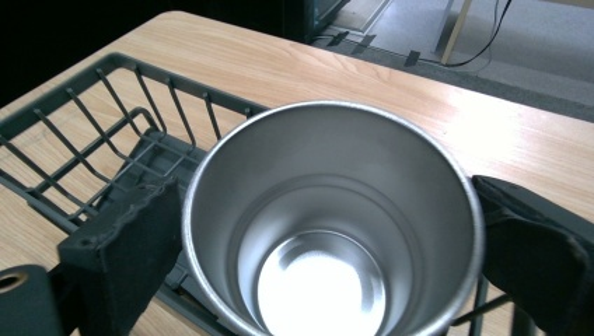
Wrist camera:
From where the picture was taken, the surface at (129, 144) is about 28.2 cm away.
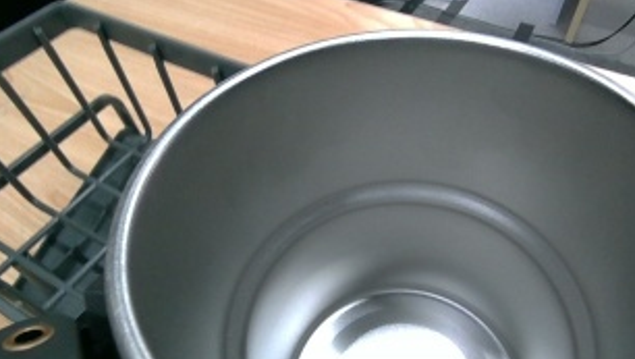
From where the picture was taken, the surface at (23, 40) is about 17.0 cm away.
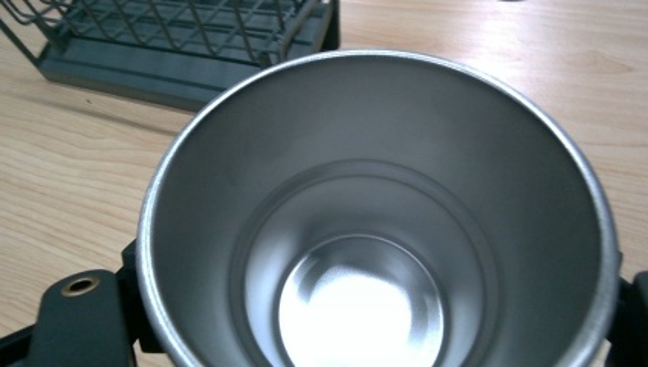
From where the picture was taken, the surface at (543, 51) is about 23.8 cm away.
